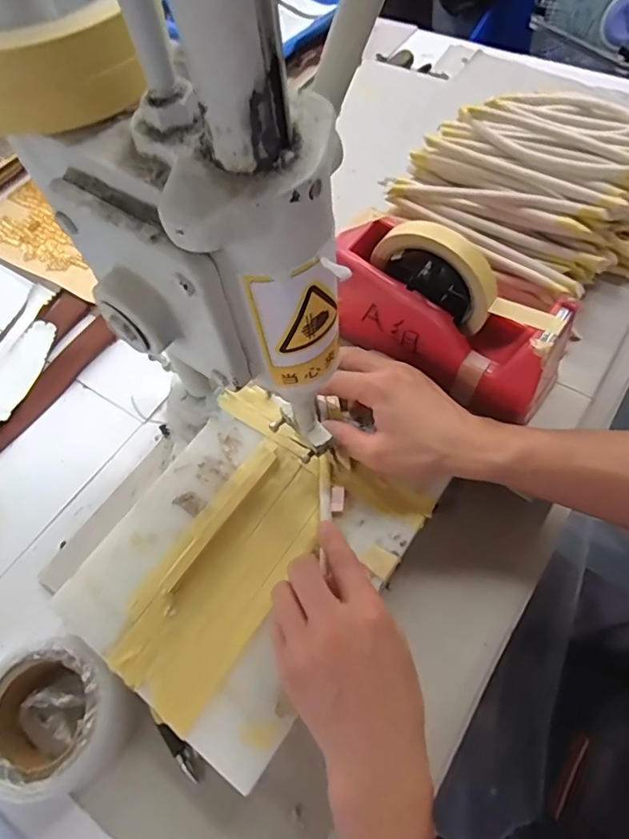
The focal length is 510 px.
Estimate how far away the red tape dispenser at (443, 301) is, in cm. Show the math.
Endpoints: (337, 246), (558, 371)
Actual span ≈ 20.3 cm
Apparent span = √((558 - 337)² + (371 - 246)²) = 254 px
Distance = focal length × actual span / apparent span = 510 × 20.3 / 254 = 40.8 cm
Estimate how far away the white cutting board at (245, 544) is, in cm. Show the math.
Endpoints: (427, 493), (234, 787)
Actual span ≈ 26.8 cm
Apparent span = √((427 - 234)² + (787 - 493)²) = 352 px
Distance = focal length × actual span / apparent span = 510 × 26.8 / 352 = 38.8 cm
